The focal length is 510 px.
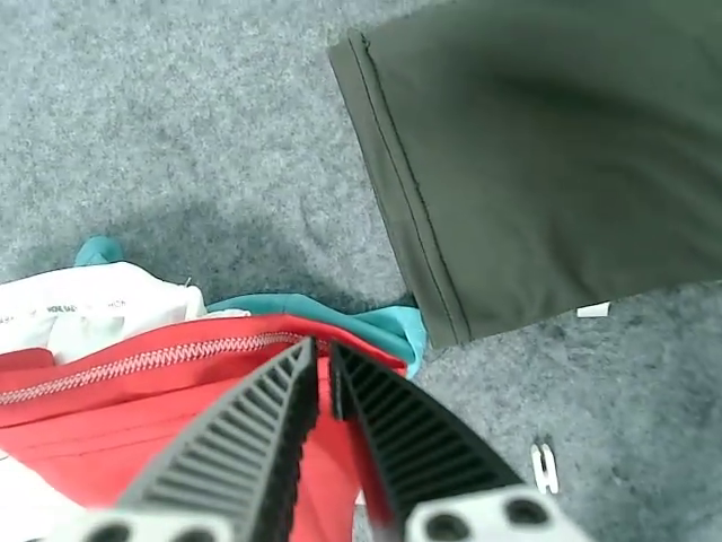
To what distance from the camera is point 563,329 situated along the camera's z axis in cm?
25.1

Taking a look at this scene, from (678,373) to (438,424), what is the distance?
19.9 centimetres

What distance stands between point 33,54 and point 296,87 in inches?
6.47

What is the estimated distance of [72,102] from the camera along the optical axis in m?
0.295

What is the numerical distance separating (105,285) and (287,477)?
0.600 feet

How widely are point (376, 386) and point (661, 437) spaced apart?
0.203 metres

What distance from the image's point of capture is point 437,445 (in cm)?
9.2

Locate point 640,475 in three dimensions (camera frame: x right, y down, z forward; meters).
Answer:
(0.137, 0.100, 0.249)

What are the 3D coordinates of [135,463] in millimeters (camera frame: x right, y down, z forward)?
(-89, 77, 205)

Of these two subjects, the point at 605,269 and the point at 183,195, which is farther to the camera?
the point at 183,195

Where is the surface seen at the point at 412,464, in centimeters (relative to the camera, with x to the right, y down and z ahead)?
(0.9, 3.3, 8.8)

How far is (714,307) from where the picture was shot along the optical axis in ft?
0.776

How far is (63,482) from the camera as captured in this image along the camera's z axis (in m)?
0.214

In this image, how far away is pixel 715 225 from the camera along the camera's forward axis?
23.3 cm

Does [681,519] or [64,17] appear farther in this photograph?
[64,17]

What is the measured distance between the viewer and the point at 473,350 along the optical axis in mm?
261

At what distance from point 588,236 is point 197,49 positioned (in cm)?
22.5

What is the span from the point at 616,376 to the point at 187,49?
279 mm

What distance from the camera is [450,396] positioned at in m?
0.265

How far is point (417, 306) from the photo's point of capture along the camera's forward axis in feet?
0.868

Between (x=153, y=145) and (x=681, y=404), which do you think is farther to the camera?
(x=153, y=145)
